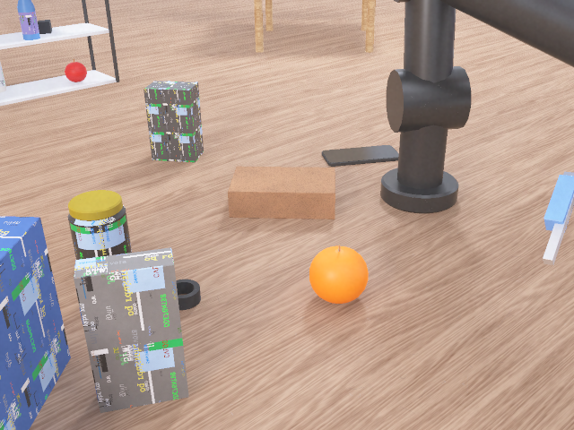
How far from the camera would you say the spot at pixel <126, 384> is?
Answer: 26.4 inches
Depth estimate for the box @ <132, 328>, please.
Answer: 25.2 inches
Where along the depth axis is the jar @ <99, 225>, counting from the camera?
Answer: 34.0 inches
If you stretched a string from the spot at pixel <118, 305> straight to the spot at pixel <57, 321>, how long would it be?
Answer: 5.5 inches
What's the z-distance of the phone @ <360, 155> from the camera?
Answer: 51.5 inches
